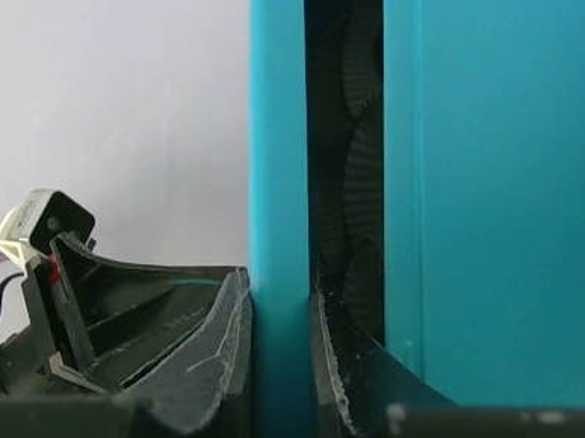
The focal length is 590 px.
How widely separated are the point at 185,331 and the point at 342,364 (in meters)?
0.208

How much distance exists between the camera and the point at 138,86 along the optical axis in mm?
457

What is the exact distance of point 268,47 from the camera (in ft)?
0.422

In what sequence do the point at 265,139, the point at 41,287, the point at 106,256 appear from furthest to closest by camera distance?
the point at 106,256
the point at 41,287
the point at 265,139

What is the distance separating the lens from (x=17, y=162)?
45.2cm

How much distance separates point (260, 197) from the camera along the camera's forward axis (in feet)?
0.406

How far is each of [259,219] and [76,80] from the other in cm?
37.6

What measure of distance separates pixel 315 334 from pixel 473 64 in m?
0.079

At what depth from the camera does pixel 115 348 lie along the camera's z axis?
0.954ft

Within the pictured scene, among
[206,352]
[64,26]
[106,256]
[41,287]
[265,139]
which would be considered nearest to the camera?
[206,352]

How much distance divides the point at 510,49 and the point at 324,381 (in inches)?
3.99

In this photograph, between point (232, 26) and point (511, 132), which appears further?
point (232, 26)

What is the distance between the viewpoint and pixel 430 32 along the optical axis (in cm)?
14.1

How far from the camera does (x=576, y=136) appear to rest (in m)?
0.142

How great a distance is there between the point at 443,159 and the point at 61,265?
24.6 cm

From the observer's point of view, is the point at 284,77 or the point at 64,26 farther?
the point at 64,26

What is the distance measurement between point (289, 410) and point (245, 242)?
0.387 metres

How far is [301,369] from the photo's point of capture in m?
0.112

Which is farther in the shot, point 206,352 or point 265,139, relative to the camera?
point 265,139

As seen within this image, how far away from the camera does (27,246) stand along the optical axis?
348mm

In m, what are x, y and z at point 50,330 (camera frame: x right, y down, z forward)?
(-0.120, 0.055, 0.294)

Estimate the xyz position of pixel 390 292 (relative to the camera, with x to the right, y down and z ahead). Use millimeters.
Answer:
(21, 15, 124)

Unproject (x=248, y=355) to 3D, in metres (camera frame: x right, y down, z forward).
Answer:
(-0.007, 0.021, 0.092)
